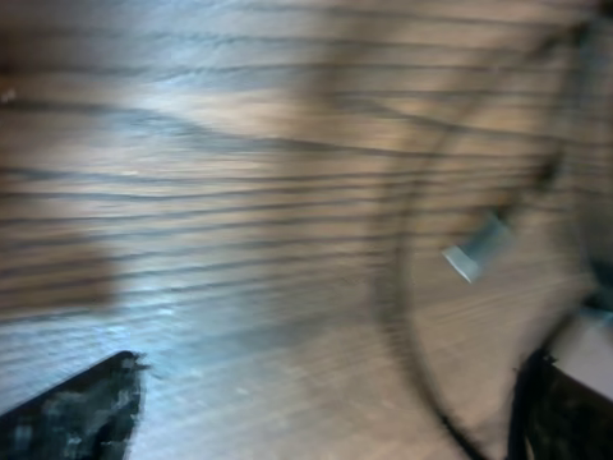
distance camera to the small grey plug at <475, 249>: 6.9 in
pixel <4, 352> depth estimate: 4.0 in
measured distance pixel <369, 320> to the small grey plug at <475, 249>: 2.3 in
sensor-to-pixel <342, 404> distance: 6.8 in
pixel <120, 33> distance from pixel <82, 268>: 2.1 in
